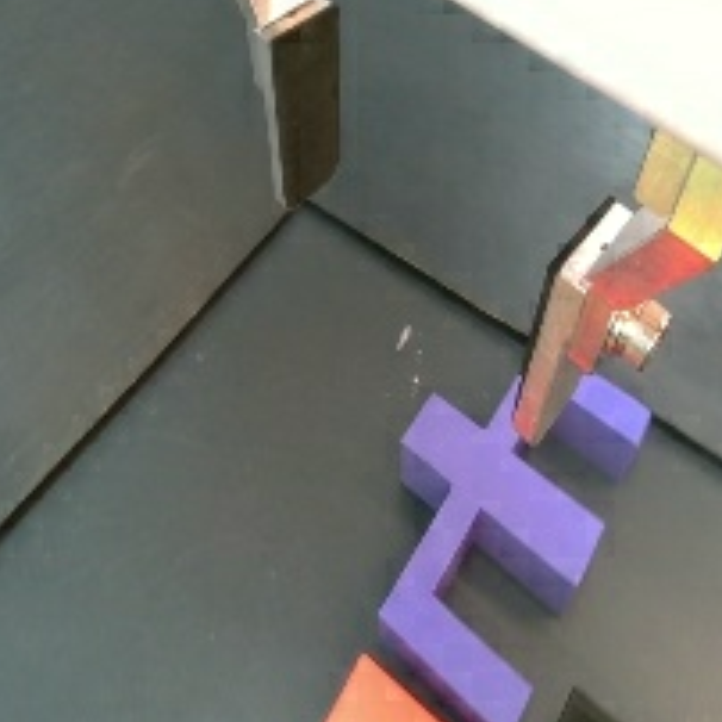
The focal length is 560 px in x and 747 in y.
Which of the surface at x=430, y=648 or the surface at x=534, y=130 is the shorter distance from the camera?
the surface at x=430, y=648
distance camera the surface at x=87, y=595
~28.8 cm
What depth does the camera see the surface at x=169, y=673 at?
~26.7 cm
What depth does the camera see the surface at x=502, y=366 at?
~35.2 cm
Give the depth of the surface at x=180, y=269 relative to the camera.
~36.8 cm
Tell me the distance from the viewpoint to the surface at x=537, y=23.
~7.2 cm
